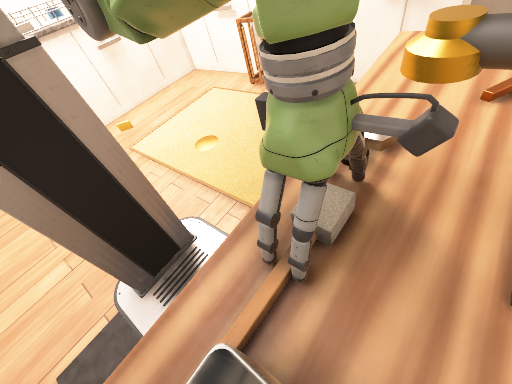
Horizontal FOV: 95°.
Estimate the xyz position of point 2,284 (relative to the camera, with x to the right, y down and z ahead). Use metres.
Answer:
(-1.505, 0.549, 1.390)

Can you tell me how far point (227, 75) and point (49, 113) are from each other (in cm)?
260.3

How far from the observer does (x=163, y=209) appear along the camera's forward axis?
815mm

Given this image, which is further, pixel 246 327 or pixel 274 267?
pixel 274 267

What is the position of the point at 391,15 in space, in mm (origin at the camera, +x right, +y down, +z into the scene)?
(915, -1192, 1581)

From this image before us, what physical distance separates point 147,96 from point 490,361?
3.29 metres

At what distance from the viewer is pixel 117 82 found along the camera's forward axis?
2.53 metres

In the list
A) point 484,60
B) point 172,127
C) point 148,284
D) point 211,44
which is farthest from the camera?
point 211,44

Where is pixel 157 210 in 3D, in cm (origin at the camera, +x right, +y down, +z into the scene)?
(-33.5, 6.3, 79.7)

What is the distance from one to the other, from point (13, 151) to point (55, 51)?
235.7 cm

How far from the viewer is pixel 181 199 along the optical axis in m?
1.54

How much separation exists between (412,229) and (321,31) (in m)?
0.22

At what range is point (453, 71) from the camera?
0.18 m

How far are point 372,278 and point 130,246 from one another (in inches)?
29.65

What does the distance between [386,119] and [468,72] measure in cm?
9.6

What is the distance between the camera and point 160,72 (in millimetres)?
2844

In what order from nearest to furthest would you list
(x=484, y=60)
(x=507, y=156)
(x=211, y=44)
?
(x=484, y=60)
(x=507, y=156)
(x=211, y=44)

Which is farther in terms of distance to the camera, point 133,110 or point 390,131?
point 133,110

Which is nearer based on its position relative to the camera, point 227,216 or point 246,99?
point 227,216

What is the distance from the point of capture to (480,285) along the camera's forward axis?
0.668 ft

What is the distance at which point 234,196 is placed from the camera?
4.670ft

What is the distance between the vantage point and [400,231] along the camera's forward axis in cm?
25.1

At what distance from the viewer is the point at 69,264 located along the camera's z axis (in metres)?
1.38
